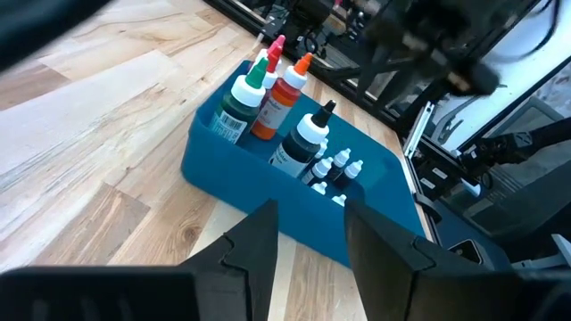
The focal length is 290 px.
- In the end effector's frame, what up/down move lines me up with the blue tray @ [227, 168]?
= down: 3.3 centimetres
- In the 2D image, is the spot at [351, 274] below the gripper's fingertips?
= yes
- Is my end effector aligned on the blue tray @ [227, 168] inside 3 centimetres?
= no
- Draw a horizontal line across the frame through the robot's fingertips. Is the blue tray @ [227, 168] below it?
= no
